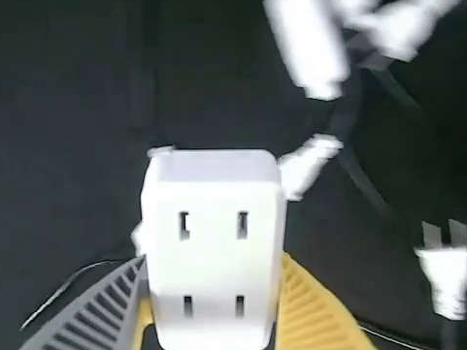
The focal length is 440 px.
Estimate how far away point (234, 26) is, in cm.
26.6
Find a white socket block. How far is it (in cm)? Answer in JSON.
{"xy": [214, 204], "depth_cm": 10.1}
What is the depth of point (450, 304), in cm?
25.4
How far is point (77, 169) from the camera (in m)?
0.318
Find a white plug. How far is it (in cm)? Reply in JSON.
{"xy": [302, 165], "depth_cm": 25.5}
